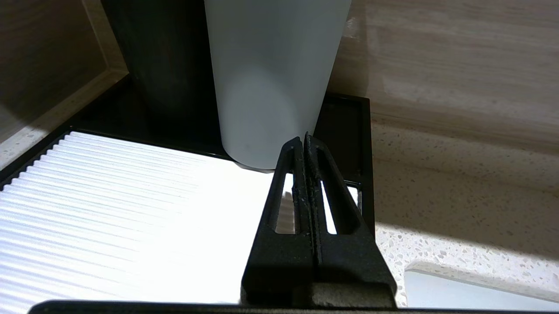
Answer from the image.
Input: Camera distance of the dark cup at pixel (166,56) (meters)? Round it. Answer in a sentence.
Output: The distance from the camera to the dark cup at pixel (166,56) is 0.16 meters.
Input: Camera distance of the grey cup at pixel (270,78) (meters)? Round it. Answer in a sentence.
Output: The distance from the camera to the grey cup at pixel (270,78) is 0.14 meters.
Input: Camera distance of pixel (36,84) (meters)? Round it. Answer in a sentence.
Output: The distance from the camera to pixel (36,84) is 0.23 meters.
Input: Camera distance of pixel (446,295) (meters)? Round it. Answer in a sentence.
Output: The distance from the camera to pixel (446,295) is 0.22 meters.
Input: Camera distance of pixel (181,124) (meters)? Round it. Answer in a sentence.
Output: The distance from the camera to pixel (181,124) is 0.20 meters.
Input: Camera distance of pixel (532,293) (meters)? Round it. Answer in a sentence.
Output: The distance from the camera to pixel (532,293) is 0.21 meters.
